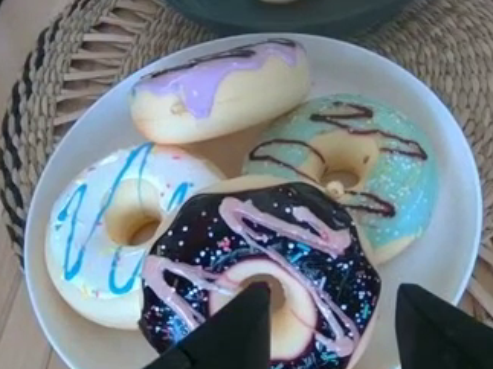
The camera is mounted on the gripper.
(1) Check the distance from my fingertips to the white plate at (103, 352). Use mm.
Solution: 110 millimetres
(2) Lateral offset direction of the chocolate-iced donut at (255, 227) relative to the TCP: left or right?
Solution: left
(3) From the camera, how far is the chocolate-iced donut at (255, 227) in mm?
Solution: 151 millimetres
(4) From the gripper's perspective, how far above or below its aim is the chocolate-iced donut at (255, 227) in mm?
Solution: up 5 millimetres
